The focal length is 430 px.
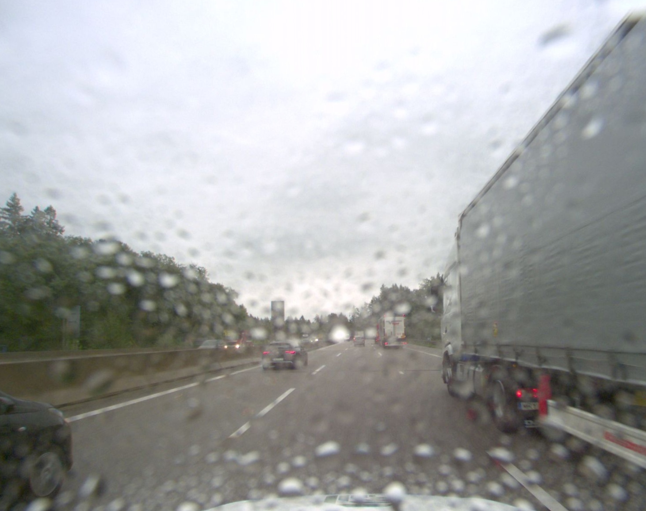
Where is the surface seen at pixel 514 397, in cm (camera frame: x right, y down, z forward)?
(283, 205, 586)

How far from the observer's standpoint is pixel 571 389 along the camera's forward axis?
4.12 meters

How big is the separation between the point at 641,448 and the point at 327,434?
13.8ft

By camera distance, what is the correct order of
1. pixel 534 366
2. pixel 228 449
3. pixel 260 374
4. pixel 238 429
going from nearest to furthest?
pixel 534 366 → pixel 228 449 → pixel 238 429 → pixel 260 374

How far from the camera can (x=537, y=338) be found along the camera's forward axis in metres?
4.86

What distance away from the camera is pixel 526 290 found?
483 centimetres

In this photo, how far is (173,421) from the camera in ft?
24.8

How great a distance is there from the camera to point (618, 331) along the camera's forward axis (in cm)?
329

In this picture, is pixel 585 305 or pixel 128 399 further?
pixel 128 399

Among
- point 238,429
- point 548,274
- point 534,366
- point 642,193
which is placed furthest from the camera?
point 238,429

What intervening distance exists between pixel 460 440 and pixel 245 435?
3.26 metres

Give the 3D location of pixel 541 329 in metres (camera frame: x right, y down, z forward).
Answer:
(2.77, 0.91, 5.13)

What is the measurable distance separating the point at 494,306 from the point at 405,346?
43956 mm

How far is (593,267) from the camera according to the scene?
367 centimetres

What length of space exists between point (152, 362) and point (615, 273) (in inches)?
516

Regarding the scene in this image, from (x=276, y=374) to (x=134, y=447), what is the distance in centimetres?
1252

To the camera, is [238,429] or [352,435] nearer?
[352,435]

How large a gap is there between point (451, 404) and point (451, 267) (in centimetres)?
315

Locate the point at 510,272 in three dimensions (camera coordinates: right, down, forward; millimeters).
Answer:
(2658, 245, 5900)

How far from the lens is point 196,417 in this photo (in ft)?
26.5

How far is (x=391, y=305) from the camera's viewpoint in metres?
49.6

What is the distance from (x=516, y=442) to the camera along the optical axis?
16.4 feet
